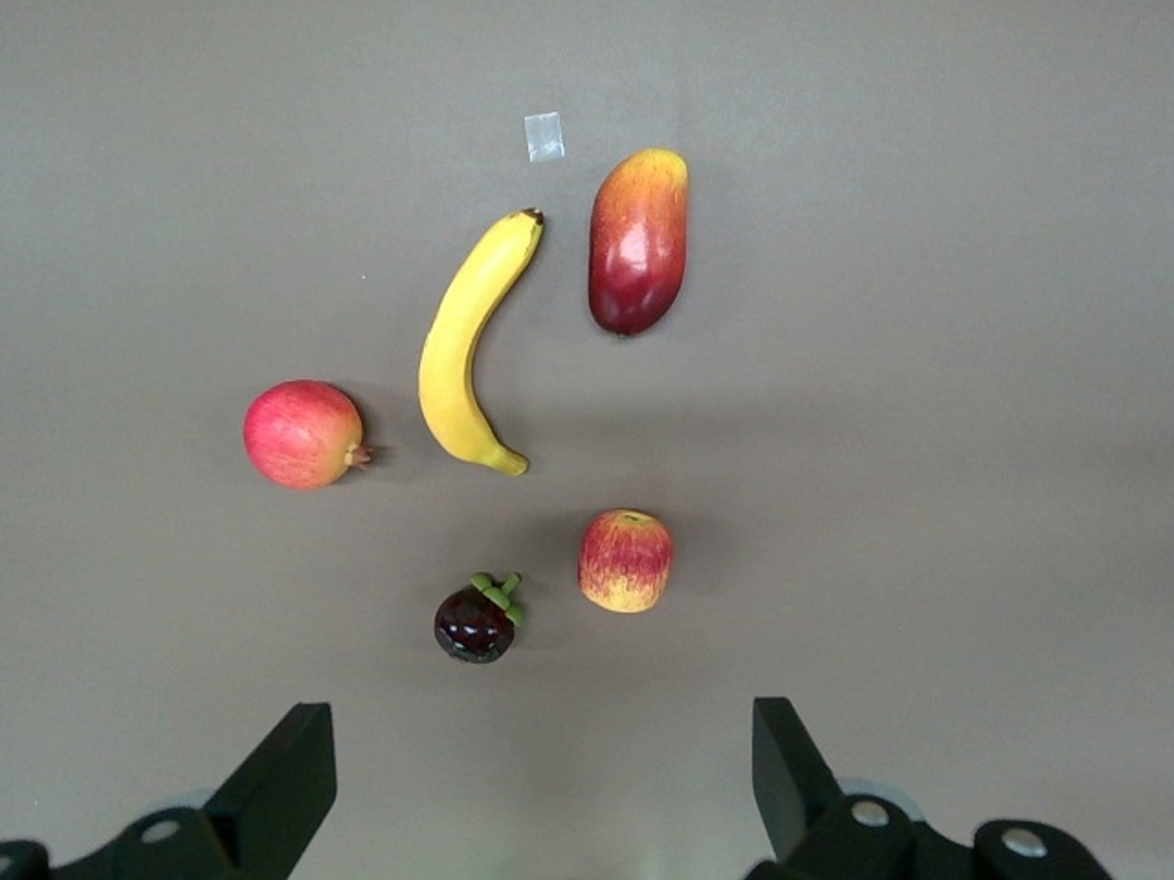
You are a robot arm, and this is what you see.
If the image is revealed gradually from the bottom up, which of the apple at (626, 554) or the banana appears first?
The apple.
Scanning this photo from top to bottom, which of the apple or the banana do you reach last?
The apple.
